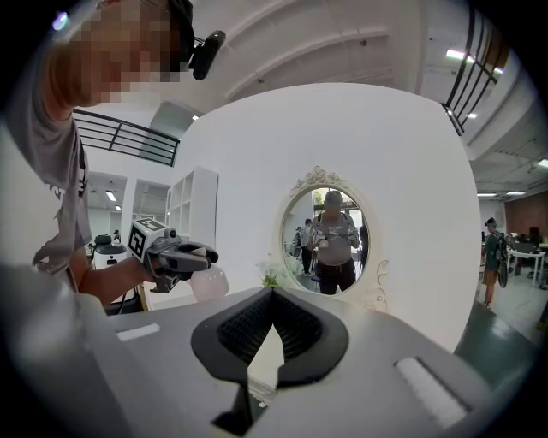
- The bottle located at x=207, y=283 — depth, in centimetres?
- 23 cm.
- So which is further, pixel x=165, y=302 or pixel x=216, y=157?
- Pixel x=216, y=157.
- Nearer to camera: pixel x=290, y=283, or pixel x=361, y=221?
- Pixel x=361, y=221.
- Distance of pixel x=185, y=208 from the lens, in centimetres?
- 116 cm.
